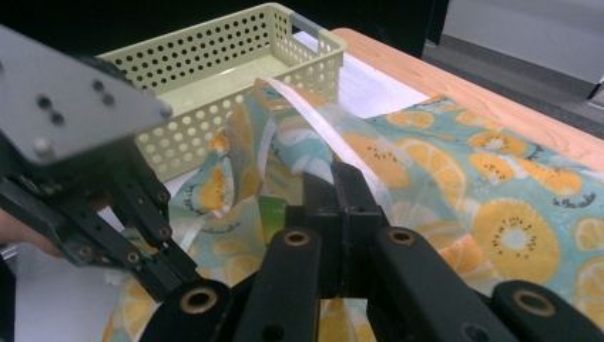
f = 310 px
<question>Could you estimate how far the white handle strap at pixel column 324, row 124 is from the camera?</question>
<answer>0.144 m.</answer>
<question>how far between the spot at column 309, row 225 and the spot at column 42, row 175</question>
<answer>0.146 m.</answer>
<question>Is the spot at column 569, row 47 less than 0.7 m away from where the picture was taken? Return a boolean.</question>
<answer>False</answer>
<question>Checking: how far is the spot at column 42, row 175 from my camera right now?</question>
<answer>0.149 m.</answer>
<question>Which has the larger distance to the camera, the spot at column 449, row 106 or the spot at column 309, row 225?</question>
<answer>The spot at column 449, row 106.</answer>
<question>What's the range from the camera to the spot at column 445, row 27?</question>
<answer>1.649 m.</answer>
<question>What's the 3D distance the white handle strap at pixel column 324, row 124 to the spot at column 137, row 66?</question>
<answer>0.412 m.</answer>
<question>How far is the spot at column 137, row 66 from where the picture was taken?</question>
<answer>0.446 m.</answer>
